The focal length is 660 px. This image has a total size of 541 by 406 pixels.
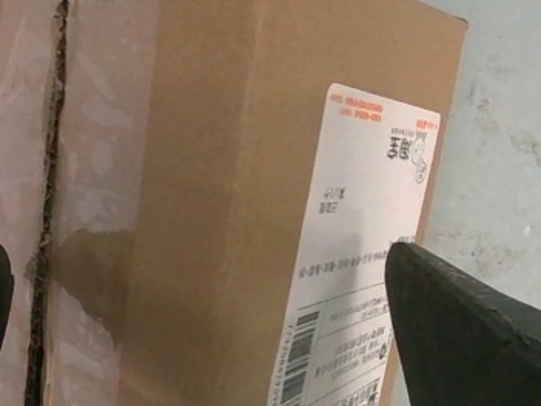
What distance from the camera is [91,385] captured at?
0.148m

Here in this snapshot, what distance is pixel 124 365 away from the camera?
0.143m

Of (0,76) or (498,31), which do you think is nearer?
(0,76)

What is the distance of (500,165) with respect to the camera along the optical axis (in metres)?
0.217

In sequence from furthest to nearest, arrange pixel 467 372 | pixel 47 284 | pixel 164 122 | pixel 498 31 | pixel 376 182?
pixel 498 31 > pixel 376 182 > pixel 47 284 > pixel 164 122 > pixel 467 372

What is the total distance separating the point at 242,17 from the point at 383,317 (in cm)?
11.7

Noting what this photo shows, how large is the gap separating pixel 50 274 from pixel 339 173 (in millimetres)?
72

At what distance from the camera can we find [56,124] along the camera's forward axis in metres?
0.144

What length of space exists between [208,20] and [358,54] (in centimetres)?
4.6

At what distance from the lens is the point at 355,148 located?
164 millimetres

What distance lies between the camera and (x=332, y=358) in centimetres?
18.1

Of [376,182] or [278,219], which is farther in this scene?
[376,182]

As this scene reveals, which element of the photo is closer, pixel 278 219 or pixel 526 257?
pixel 278 219

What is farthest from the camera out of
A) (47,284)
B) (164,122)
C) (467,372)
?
(47,284)

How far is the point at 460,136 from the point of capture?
22.2 centimetres

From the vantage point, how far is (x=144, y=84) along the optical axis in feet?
0.429

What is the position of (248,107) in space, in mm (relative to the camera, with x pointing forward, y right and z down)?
(123, -4, -18)

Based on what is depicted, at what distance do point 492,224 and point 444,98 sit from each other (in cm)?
4.3

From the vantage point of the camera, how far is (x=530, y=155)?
21.2 cm

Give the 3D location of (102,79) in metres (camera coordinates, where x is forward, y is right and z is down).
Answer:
(0.136, -0.035, -0.026)

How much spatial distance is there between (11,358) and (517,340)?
11.9 centimetres

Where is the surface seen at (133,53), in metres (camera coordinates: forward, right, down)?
(0.131, -0.028, -0.030)

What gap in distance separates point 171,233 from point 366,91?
0.062 metres
